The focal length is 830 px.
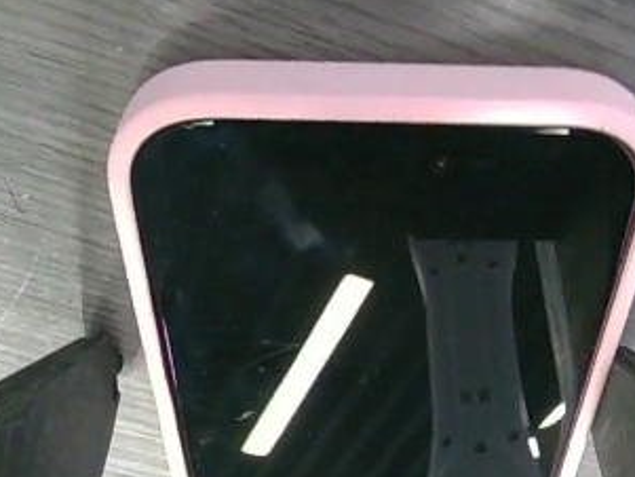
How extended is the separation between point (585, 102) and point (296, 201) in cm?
4.0

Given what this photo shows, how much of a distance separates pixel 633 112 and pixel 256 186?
50 mm

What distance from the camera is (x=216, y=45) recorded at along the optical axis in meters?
0.111

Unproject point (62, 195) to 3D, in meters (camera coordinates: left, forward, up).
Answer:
(0.039, 0.128, 0.007)

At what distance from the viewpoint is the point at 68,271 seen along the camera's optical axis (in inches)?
5.45

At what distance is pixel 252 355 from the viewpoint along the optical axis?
0.132 m

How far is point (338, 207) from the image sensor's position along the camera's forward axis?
0.372ft

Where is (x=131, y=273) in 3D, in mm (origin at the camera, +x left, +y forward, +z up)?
(27, 122, -5)

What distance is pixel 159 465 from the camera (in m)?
0.174

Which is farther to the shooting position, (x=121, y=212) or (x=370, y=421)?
(x=370, y=421)

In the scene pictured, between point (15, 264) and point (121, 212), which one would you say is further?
point (15, 264)

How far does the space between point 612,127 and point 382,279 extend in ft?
0.127

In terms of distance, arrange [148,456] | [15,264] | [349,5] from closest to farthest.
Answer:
[349,5]
[15,264]
[148,456]

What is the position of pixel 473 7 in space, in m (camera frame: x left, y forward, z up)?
(-0.020, 0.105, 0.029)

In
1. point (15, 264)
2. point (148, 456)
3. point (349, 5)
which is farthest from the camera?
point (148, 456)

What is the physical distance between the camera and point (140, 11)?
108mm

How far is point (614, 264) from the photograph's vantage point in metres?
0.117

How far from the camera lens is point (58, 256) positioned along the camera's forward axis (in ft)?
0.448

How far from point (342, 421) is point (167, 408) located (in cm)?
3.0

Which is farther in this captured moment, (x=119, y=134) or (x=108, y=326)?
(x=108, y=326)

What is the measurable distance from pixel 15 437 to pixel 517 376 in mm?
76

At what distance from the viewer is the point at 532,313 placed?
12.4 centimetres

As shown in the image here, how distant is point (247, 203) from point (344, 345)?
3.0 centimetres
